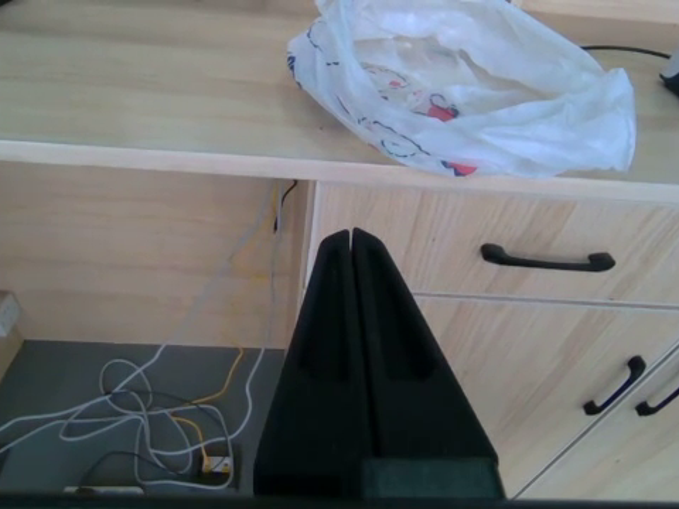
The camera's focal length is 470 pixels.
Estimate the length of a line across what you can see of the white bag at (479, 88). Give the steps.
Real span ≈ 24.4 cm
Endpoints: (303, 88), (631, 88)
Span in pixels = 631 − 303 = 328 px
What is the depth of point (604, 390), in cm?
60.4
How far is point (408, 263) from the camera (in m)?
0.435
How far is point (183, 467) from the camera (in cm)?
105.7
